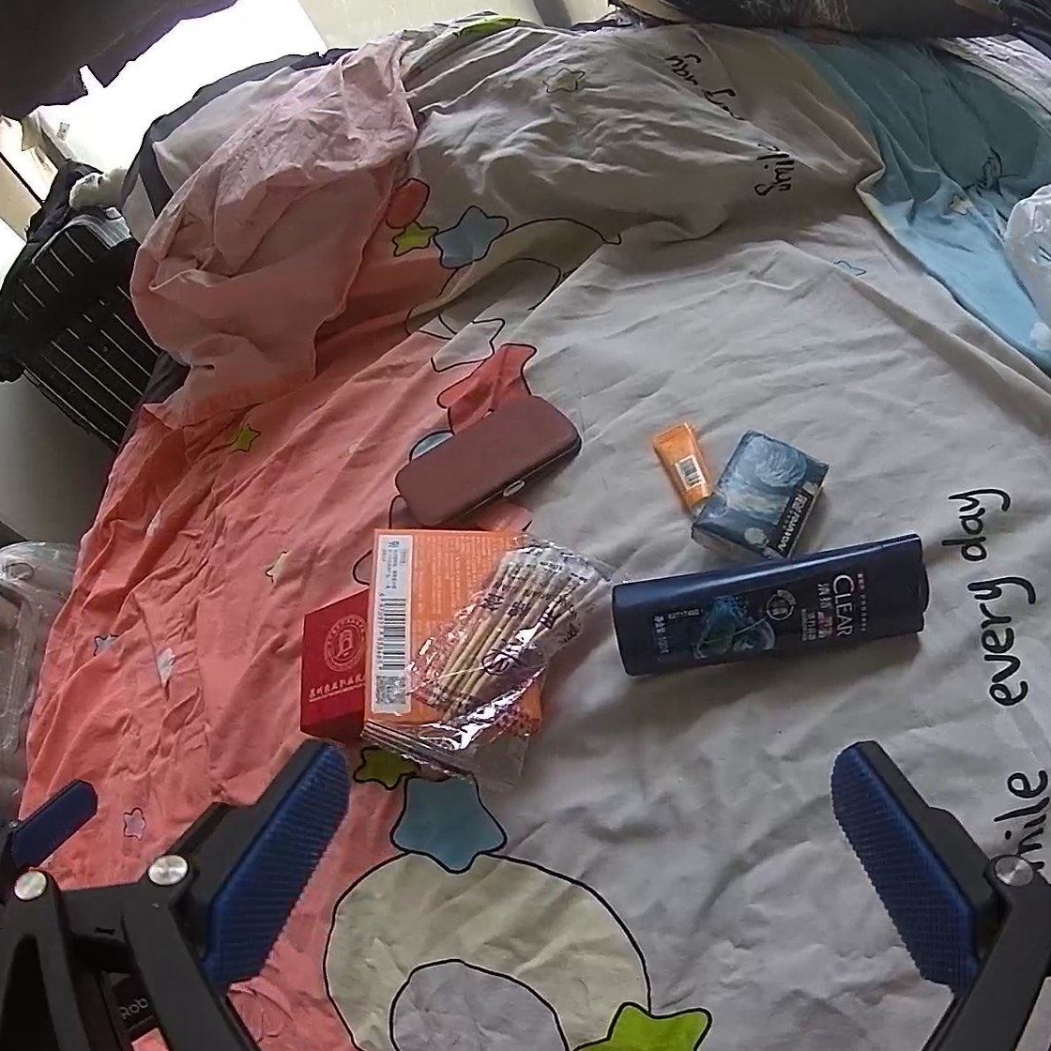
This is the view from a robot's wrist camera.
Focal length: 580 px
I'm about to grab the dark blue shampoo bottle. How wide is it? Answer in a sentence.
Answer:
I'd say 0.039 m.
longest dimension the maroon case
Answer in a sentence.
Answer:
My estimate is 0.106 m.
farther from camera: the blue painted tissue pack or the dark blue shampoo bottle? Tell me briefly.
Answer:
Looks like the blue painted tissue pack.
